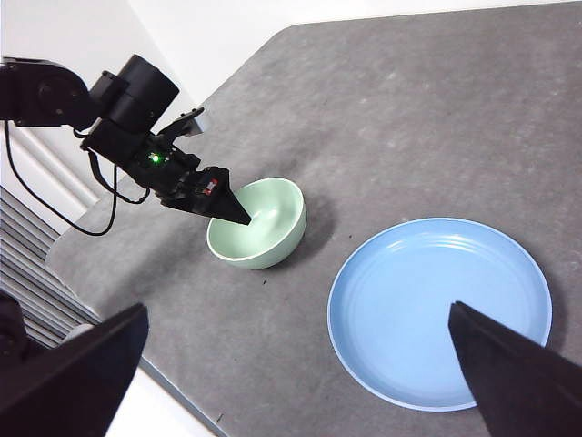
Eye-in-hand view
> depth of the plate at column 438, row 310
39.6 cm
> How far is the bowl at column 259, row 223 from where the picture was taken?
57.0 cm
> Measure the plate at column 438, row 310 to the bowl at column 259, row 223, straight line.
27.0 cm
> The surface at column 527, row 83 is it farther from camera than the surface at column 124, row 421?
yes
